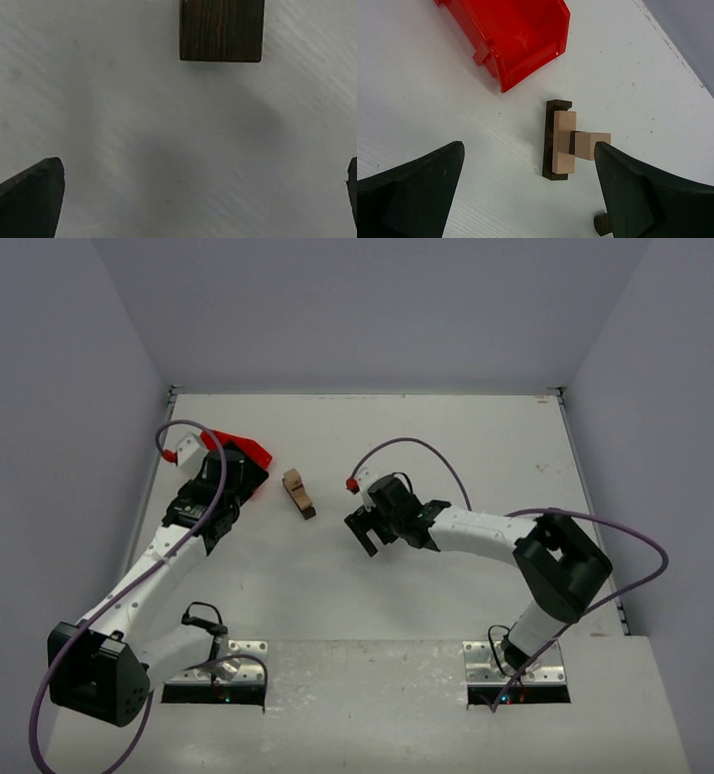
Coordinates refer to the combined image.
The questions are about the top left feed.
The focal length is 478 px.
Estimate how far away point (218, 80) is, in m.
0.186
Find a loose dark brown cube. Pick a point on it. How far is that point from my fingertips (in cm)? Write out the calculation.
Where the fingertips would meet: pixel (208, 157), depth ≈ 14.9 cm
Loose dark brown cube: pixel (223, 11), depth ≈ 16.7 cm
Ahead = object depth - fingertip depth = 16.7 - 14.9 = 1.8 cm
Right of the fingertips ≈ 0.5 cm
Down from the fingertips ≈ -4.9 cm
Distance = √(ahead² + right² + down²) = √(1.8² + 0.5² + (-4.9)²) = 5.2 cm
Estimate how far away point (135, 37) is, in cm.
18.1
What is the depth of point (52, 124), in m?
0.184
